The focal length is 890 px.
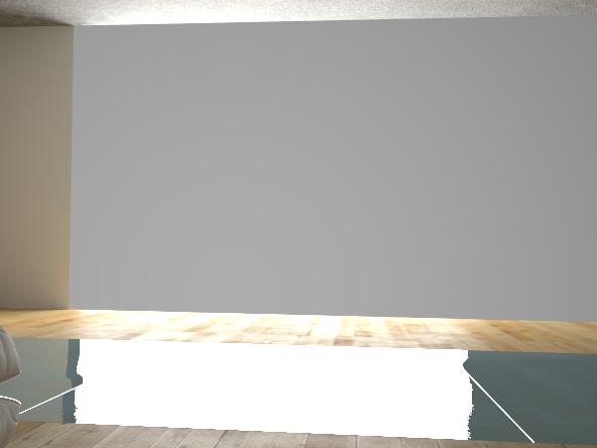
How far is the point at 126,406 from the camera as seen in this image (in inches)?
108

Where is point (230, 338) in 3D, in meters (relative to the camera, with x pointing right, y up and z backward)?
(-0.39, -0.66, -5.13)

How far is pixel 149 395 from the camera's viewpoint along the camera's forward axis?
2965 millimetres

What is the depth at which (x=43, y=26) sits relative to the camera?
767 cm

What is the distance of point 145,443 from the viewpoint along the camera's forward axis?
219 cm

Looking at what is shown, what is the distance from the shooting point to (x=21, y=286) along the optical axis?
7596mm

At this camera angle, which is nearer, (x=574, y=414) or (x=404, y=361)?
(x=574, y=414)

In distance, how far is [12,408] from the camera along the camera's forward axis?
197 centimetres

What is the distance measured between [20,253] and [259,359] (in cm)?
418

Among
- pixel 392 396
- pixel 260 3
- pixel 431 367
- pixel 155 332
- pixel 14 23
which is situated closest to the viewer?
pixel 392 396

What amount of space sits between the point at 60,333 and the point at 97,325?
0.67m

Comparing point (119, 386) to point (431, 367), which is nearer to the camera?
point (119, 386)

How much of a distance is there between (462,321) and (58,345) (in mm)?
3570

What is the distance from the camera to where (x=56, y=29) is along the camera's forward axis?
302 inches

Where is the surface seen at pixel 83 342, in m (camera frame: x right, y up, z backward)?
(-1.15, -0.63, -4.70)

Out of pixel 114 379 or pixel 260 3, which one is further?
pixel 260 3

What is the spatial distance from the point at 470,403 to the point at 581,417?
1.19 feet

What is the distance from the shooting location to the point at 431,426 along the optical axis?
254cm

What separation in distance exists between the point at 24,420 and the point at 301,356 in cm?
197

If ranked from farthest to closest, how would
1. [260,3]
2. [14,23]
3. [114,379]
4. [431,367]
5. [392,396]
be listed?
1. [14,23]
2. [260,3]
3. [431,367]
4. [114,379]
5. [392,396]

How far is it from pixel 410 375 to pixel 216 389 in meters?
0.91

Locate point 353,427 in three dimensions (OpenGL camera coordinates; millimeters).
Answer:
(152, -566, -2489)

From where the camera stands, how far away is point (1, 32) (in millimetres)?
7694
